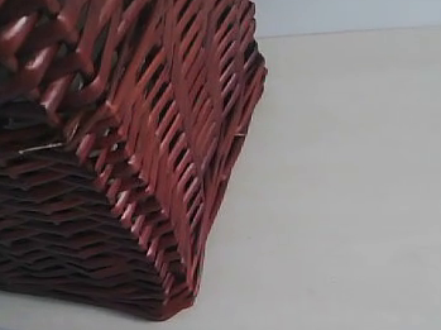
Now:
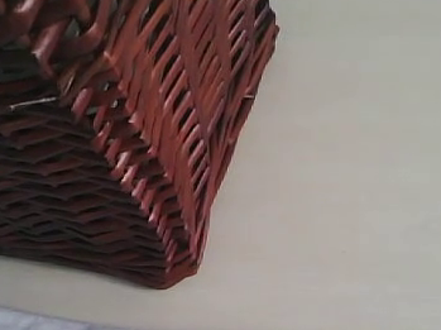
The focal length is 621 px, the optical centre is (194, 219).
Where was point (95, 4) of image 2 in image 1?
[98, 59]
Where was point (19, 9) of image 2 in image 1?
[30, 66]
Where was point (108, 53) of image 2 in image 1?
[109, 102]
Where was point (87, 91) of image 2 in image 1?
[90, 136]
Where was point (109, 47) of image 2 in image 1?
[110, 96]
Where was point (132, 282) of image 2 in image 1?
[131, 315]
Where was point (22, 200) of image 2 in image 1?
[25, 237]
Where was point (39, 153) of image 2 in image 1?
[44, 193]
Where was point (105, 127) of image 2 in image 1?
[106, 168]
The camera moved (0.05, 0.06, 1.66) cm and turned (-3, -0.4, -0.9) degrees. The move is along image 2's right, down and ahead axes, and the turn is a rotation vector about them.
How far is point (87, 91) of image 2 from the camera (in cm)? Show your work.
Match in image 1: (90, 136)
Lens distortion: small
With the camera's turn undone = (90, 136) rotated by (3, 0.4, 0.9) degrees = (95, 101)
Disparity in y = 101 - 91 = 10 px
Pixels from centre = 101 - 219 = -118 px
Depth = (focal length * move down - pixels from centre * move ahead) / disparity = (621 * 0.06 - (-118) * 1.66) / 10 = (37.26 - (-195.88)) / 10 = 233.14 / 10 = 23.3 cm
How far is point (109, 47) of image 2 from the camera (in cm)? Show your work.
Match in image 1: (110, 96)
Lens distortion: small
With the camera's turn undone = (110, 96) rotated by (3, 0.4, 0.9) degrees = (116, 61)
Disparity in y = 61 - 47 = 14 px
Pixels from centre = 61 - 219 = -158 px
Depth = (focal length * move down - pixels from centre * move ahead) / disparity = (621 * 0.06 - (-158) * 1.66) / 14 = (37.26 - (-262.28)) / 14 = 299.54 / 14 = 21.4 cm
